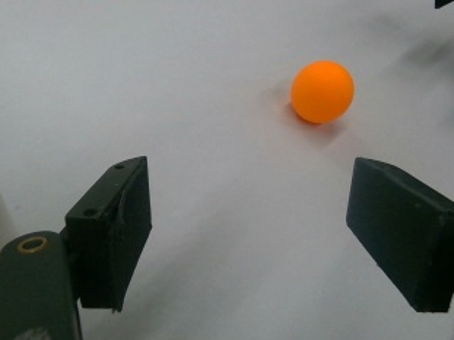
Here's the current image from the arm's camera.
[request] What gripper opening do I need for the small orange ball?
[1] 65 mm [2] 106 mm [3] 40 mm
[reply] 3
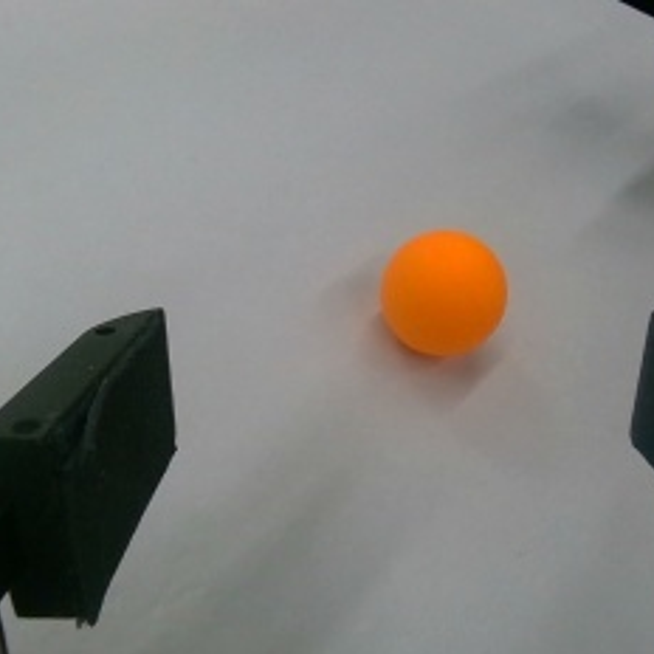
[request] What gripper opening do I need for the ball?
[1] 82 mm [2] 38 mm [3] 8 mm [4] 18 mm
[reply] 2
